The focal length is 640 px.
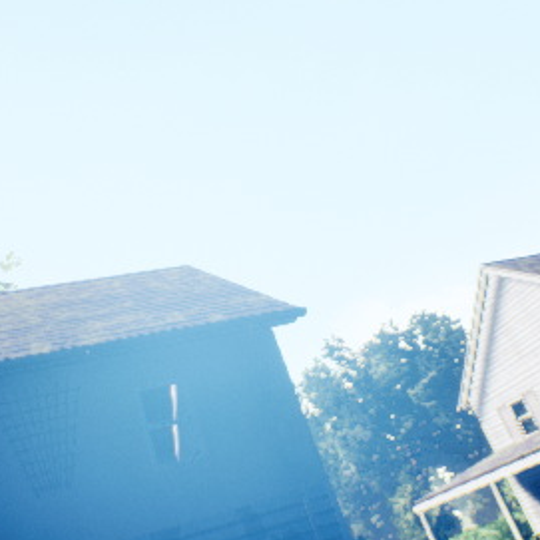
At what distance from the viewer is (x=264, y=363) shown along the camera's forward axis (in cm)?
1271

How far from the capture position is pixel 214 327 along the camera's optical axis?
12.3m

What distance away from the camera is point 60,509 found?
10110 mm

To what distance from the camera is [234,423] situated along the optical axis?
38.9ft

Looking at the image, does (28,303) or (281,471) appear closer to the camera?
(281,471)

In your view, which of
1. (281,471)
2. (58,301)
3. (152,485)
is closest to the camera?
(152,485)

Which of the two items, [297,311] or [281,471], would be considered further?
[297,311]

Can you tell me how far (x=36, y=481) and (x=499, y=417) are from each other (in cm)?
2345

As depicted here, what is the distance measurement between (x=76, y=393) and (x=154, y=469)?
6.41 ft

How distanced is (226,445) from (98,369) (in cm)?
275

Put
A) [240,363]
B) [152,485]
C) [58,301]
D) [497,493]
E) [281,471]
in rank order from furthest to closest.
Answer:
[497,493] → [58,301] → [240,363] → [281,471] → [152,485]

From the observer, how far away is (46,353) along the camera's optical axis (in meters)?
11.0

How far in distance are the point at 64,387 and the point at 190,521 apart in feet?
10.6

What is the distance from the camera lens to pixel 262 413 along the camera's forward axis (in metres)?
12.1

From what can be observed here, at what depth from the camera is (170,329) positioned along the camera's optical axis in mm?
12194

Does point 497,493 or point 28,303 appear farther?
point 497,493

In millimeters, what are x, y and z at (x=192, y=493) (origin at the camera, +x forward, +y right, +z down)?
(10927, -1406, 3936)

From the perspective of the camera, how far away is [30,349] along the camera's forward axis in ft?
37.4

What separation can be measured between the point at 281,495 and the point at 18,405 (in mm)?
4952

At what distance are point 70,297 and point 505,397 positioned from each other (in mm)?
20253

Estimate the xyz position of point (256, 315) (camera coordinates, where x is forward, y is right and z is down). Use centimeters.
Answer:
(1271, -35, 96)

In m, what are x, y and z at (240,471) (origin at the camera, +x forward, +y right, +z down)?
(11.40, -0.59, 3.67)

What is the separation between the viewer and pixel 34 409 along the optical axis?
1081 cm
